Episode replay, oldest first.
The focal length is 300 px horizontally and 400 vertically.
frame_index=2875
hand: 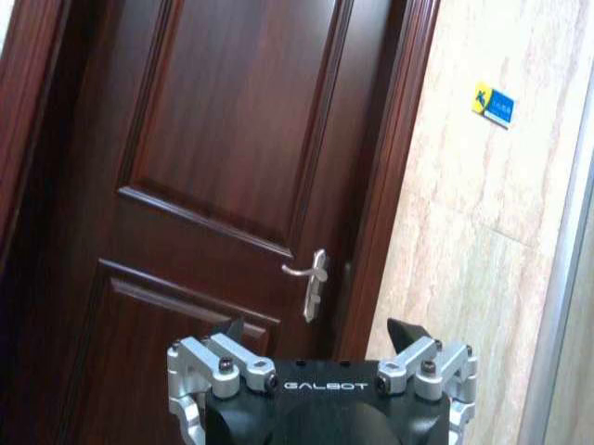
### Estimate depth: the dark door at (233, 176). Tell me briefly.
Looks like 768 mm.

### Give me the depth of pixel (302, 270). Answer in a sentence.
The camera is 799 mm from pixel (302, 270).

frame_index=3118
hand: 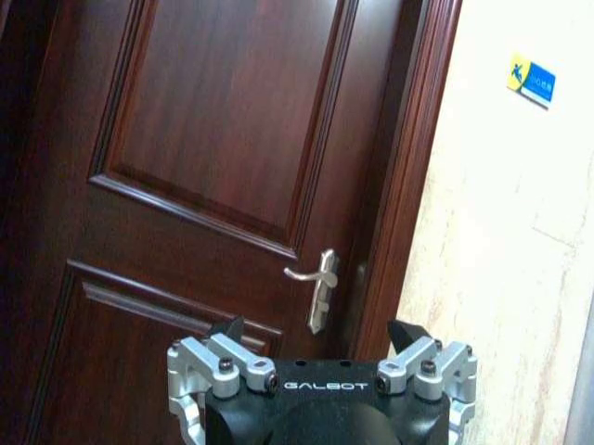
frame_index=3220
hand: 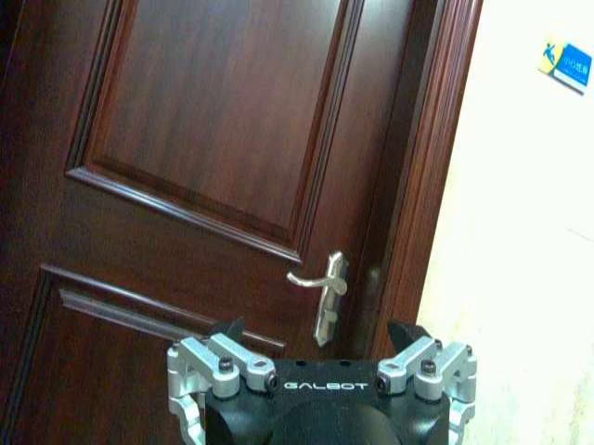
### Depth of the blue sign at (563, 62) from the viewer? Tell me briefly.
614 mm from the camera.

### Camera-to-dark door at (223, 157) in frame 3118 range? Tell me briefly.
About 655 mm from the camera.

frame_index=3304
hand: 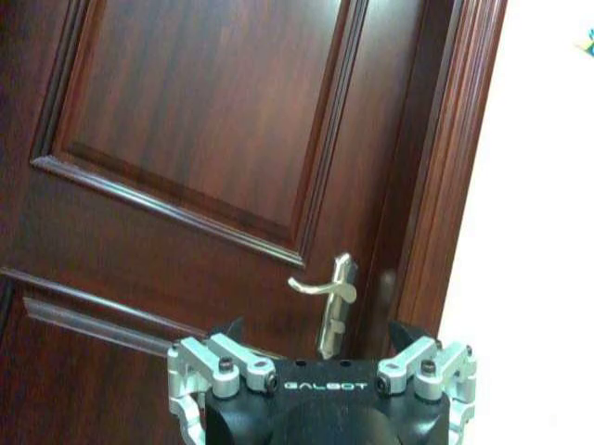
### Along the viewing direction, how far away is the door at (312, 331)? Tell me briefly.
Maybe 538 mm.

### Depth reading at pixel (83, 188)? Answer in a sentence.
That's 470 mm.

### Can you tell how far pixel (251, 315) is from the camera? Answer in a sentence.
I'd estimate 519 mm.

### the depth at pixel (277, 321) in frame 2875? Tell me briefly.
Approximately 784 mm.

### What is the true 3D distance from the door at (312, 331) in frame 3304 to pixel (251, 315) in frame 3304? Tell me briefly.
approx 109 mm

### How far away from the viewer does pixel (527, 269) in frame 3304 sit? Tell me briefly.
About 513 mm.

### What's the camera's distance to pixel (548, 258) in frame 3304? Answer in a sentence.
It's about 521 mm away.

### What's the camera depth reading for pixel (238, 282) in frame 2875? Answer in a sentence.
The camera is 764 mm from pixel (238, 282) in frame 2875.

